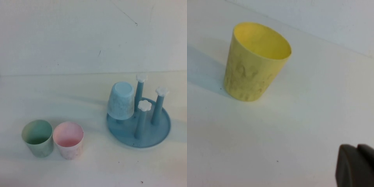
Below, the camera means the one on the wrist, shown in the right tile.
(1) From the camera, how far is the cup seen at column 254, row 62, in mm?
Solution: Roughly 271 mm.
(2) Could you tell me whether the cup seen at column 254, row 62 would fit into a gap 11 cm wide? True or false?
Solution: true
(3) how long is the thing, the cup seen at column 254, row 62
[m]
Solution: Maybe 0.104 m.
